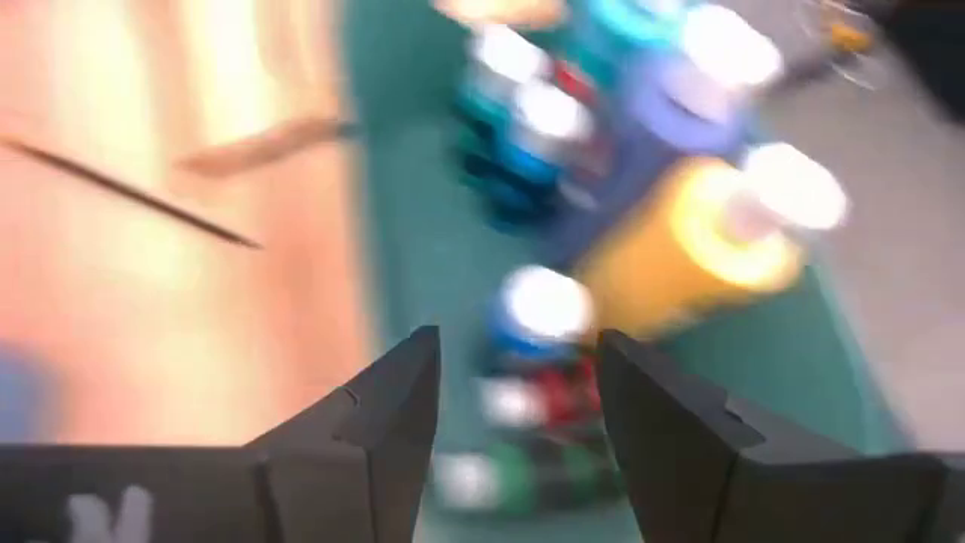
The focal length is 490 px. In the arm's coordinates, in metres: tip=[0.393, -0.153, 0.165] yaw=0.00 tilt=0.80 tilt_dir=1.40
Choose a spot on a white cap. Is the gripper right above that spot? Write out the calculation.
White cap: pixel (548, 300)
Spot straight below the gripper: (441, 437)
Gap right in the image ~ 0.030 m
Gap up in the image ~ 0.043 m
Image right, in the arm's axes = (cos(yaw), sin(yaw)) = (cos(0.00), sin(0.00)) = (1.000, 0.000)
Image up, in the arm's axes = (-sin(yaw), cos(yaw)) = (0.000, 1.000)
Move = gap right * image right + gap up * image up = 0.030 * (1.000, 0.000) + 0.043 * (0.000, 1.000) = (0.030, 0.043) m
Target = tip + move = (0.393, -0.153) + (0.030, 0.043) = (0.423, -0.110) m
Length of the move = sqrt(0.030**2 + 0.043**2) = 0.052 m
Lined up (within 0.02 m)? 0.052 >= 0.02, so no
